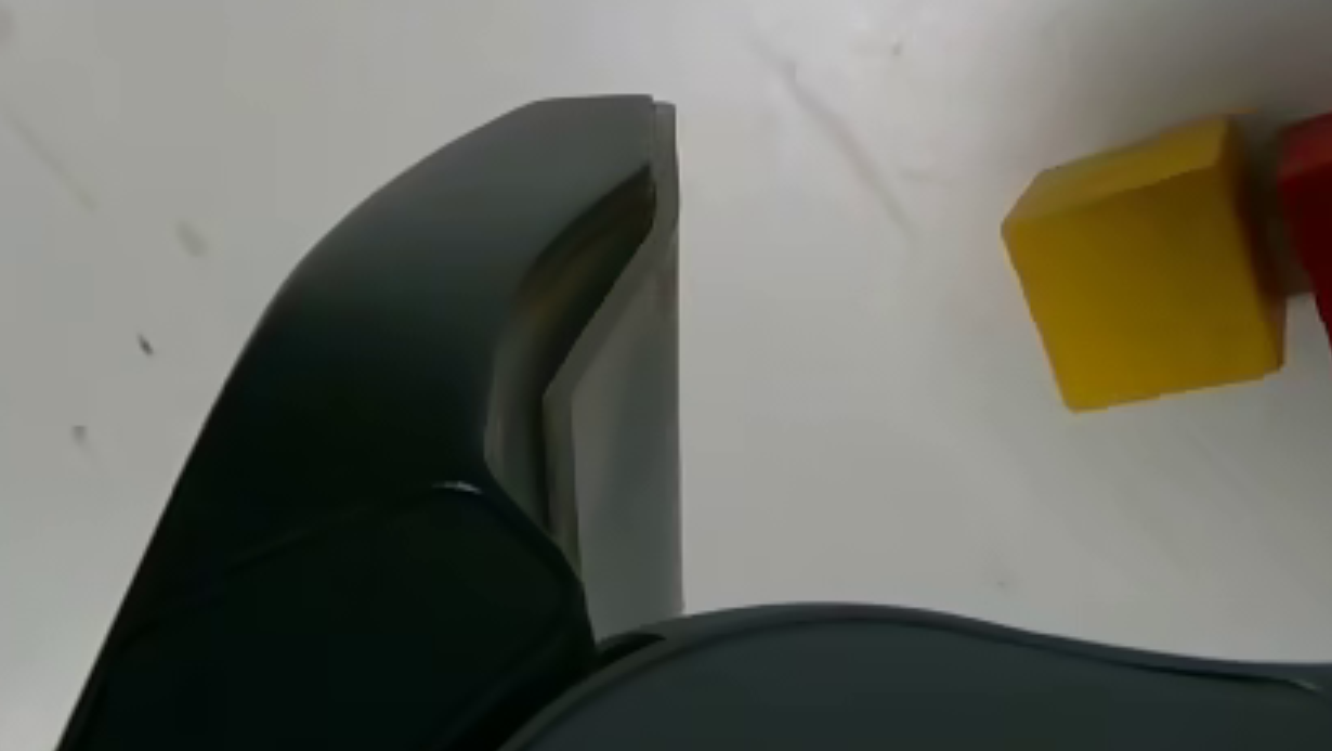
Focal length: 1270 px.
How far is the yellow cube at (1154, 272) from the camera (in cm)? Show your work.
True size ≈ 4.2 cm
Edge pixels: (1032, 312), (1264, 238)
Size in the image = sqrt((1264 - 1032)^2 + (312 - 238)^2) = 244 px
Distance from the camera = focal length * true size / size in the image = 1270 * 4.2 / 244 = 21.9 cm
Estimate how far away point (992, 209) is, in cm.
27.1
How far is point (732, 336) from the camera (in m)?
0.312
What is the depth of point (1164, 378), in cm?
23.2
